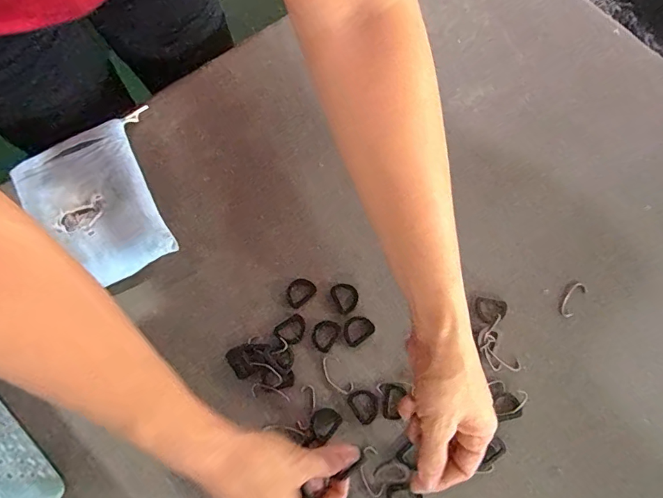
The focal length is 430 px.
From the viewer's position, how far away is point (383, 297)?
402 millimetres

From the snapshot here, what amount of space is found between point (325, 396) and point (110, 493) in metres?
0.191

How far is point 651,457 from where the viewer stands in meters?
0.351

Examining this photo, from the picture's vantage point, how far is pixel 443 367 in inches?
10.74

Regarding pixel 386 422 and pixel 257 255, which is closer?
pixel 386 422

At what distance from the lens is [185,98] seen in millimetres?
504

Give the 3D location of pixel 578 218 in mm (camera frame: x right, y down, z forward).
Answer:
(253, -31, 420)

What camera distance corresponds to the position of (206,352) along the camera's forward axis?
0.393 meters

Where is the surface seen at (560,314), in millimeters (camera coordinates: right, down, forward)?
(217, 62, 390)

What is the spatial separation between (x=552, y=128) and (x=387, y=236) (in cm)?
29.6

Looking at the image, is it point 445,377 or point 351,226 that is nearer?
point 445,377

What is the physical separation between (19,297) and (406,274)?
0.227 meters

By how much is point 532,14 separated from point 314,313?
17.78 inches

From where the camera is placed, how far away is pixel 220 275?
420mm

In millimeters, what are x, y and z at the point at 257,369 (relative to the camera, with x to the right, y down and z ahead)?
(-65, 108, 389)

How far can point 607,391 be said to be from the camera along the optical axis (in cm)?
37.1

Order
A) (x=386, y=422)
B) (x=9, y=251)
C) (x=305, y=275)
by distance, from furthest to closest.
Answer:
(x=305, y=275)
(x=386, y=422)
(x=9, y=251)

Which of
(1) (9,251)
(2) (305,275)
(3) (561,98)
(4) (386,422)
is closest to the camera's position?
(1) (9,251)

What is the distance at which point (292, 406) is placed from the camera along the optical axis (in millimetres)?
378

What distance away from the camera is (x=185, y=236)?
430mm

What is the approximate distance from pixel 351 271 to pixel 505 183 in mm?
185

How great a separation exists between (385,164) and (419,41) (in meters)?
0.071

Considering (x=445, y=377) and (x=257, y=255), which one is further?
(x=257, y=255)
